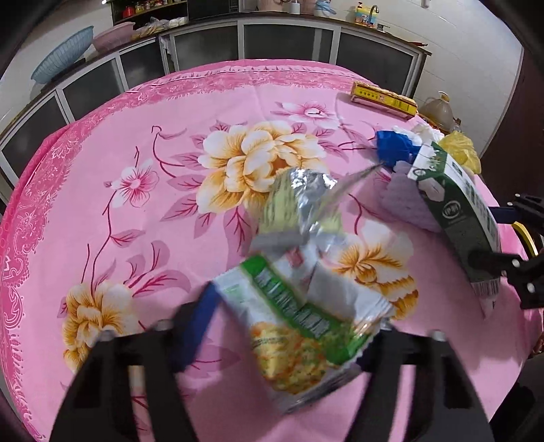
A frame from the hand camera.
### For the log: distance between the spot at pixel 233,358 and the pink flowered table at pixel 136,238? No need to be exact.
12 cm.

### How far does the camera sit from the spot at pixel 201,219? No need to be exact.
15 cm.

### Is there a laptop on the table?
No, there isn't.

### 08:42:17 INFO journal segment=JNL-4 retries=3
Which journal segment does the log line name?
JNL-4

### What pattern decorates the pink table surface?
Large flowers with leafy stems

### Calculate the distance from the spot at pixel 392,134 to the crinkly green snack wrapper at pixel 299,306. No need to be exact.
21 cm.

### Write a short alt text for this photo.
Robot grippers reach over a table scattered with packages and crumpled wrappers.

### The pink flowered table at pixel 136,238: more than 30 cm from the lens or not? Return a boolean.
False

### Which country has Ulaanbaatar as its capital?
Mongolia

